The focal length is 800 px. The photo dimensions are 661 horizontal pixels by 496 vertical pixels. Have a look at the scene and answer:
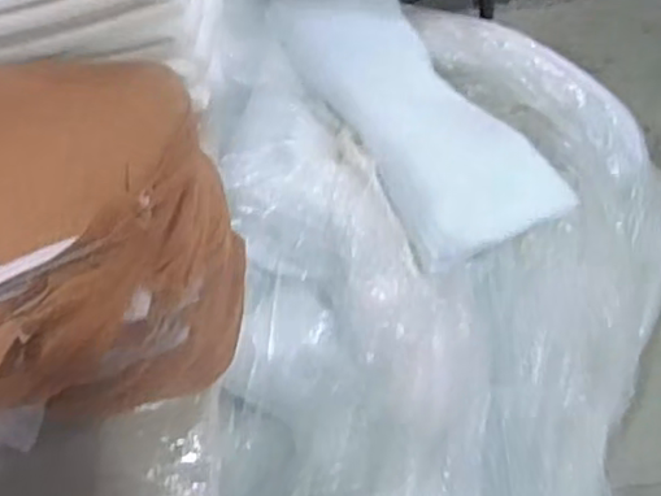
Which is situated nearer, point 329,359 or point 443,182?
point 329,359

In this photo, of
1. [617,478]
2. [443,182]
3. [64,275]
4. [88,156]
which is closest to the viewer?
[64,275]

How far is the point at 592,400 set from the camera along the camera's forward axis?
1.207m

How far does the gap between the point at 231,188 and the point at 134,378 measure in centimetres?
42.7

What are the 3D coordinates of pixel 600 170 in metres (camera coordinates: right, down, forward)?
(0.442, -0.128, 1.295)

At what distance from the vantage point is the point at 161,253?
26.79 inches

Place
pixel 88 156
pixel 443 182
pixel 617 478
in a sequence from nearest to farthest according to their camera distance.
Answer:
pixel 88 156 → pixel 443 182 → pixel 617 478

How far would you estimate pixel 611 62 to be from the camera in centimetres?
205.4

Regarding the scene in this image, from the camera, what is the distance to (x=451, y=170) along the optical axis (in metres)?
1.199

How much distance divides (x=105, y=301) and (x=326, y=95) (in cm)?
68.1

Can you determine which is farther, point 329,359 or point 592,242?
point 592,242

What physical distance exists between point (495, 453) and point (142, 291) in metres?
0.658

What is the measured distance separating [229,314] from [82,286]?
210mm

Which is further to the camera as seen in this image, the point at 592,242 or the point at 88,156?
the point at 592,242

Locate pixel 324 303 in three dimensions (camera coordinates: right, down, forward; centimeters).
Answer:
(-0.8, 7.0, 106.8)

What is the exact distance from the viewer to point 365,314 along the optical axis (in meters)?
1.045

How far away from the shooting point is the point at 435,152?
3.938ft

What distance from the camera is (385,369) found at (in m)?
1.044

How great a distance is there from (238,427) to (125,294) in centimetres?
42.2

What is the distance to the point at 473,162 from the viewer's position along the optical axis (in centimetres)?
120.1

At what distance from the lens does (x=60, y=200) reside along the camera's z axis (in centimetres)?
69.3

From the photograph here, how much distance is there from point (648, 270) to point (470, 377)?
0.440 metres

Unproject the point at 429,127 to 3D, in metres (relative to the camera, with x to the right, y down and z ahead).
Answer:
(0.151, -0.185, 1.212)
